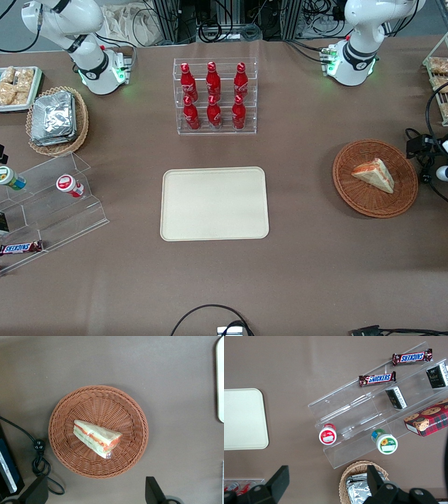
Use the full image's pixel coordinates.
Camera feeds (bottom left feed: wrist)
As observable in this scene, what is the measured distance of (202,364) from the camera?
496 millimetres

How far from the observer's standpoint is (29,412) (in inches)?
20.58

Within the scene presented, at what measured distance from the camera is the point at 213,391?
519 millimetres

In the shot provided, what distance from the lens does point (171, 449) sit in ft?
1.88

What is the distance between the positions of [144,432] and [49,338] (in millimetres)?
378

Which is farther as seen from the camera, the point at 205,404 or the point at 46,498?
the point at 205,404

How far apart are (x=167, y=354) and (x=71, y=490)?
1.847ft

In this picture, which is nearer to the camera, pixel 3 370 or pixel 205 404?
pixel 3 370

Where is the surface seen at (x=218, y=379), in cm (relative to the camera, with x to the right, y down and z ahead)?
(32.0, -12.1, 50.5)

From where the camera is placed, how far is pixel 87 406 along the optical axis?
50.9 cm

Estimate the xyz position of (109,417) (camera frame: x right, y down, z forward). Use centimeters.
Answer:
(-0.7, -0.6, 51.8)

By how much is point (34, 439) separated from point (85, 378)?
0.26 m

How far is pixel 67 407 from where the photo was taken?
0.49 m

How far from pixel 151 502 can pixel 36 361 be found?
49.5 centimetres

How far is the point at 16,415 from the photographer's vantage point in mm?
524

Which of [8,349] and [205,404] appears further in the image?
[205,404]

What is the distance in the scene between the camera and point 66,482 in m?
0.60
